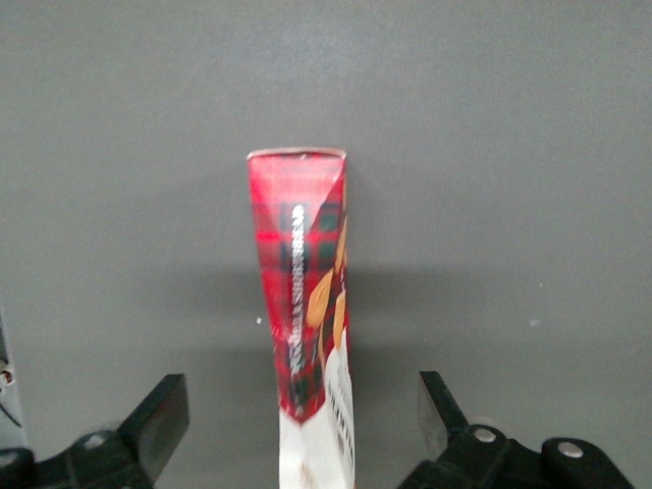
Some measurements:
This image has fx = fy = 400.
Query: depth of the point at <437, 220>
In inches, please.
Result: about 11 inches
Query: What's the camera's distance to the point at <633, 393>, in inches?
Result: about 12 inches
Query: Give a pixel on the red cookie box, and its distance along the optical axis in inches.
Result: <305, 306>, 7 inches
